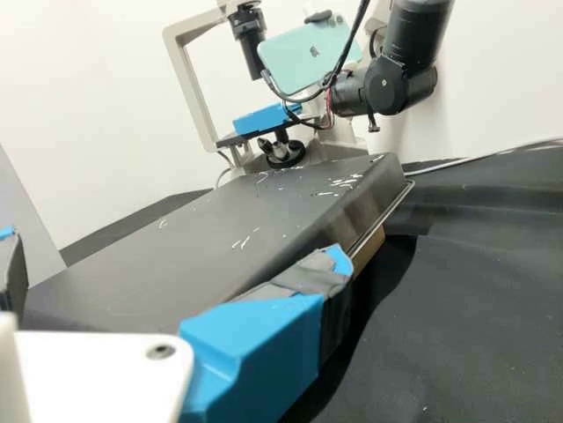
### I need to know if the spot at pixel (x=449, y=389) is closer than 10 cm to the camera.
Nope

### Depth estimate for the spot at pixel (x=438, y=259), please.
40.9 cm

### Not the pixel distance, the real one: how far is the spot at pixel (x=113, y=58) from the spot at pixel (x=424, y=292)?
111.9 cm

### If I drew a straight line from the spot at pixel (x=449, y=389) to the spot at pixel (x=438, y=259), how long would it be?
17.0 cm

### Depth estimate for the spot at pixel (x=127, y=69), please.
113.8 cm

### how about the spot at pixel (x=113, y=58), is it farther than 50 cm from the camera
Yep

